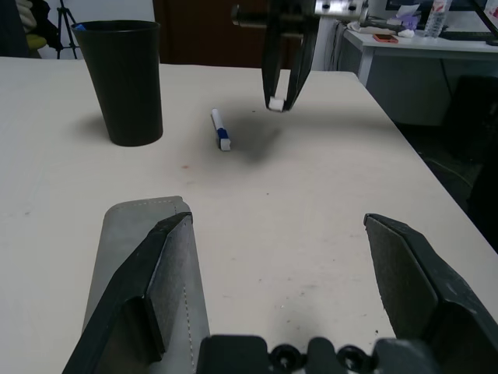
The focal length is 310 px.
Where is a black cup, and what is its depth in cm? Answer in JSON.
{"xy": [120, 50], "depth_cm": 27.0}
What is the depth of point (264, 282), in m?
0.19
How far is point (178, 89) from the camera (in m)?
0.51
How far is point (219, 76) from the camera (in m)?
0.58
